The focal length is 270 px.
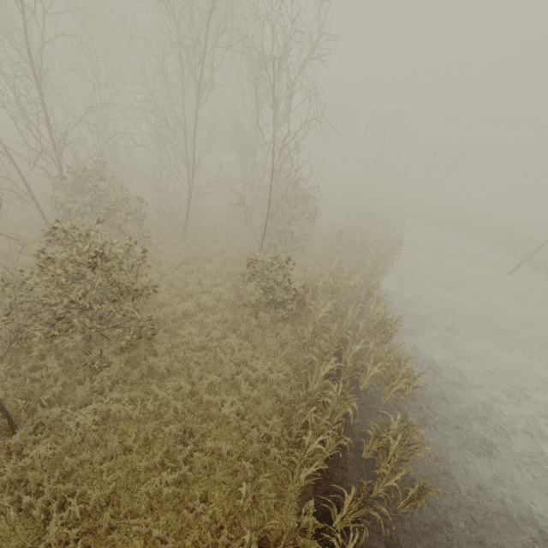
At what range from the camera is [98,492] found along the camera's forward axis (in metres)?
5.21

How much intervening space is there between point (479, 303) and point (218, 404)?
17189mm

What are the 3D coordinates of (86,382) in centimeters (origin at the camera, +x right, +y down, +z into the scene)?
(-491, 283, 715)

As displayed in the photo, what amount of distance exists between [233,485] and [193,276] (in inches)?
302

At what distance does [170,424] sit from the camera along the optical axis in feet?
21.8

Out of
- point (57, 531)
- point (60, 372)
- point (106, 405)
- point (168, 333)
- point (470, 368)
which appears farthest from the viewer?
point (470, 368)

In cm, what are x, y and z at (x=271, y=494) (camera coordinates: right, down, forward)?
(-7, 481, 598)

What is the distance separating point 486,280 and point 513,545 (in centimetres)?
1861

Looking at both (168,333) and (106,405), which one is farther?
(168,333)

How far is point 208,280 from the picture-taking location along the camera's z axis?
11.9 meters

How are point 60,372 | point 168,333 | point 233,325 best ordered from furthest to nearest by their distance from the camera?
point 233,325 → point 168,333 → point 60,372

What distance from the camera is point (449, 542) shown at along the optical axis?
6074 millimetres

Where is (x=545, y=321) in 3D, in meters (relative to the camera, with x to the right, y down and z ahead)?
(16.67, 2.91, 16.80)

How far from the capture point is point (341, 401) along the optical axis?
6891 mm

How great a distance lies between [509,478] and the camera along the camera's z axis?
7.68 metres

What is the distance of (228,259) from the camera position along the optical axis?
1391 centimetres

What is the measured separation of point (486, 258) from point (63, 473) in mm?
31341

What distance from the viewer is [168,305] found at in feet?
34.1

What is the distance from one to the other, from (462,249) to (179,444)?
2864cm

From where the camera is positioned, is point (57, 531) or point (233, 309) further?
point (233, 309)

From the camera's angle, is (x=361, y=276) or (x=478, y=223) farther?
(x=478, y=223)
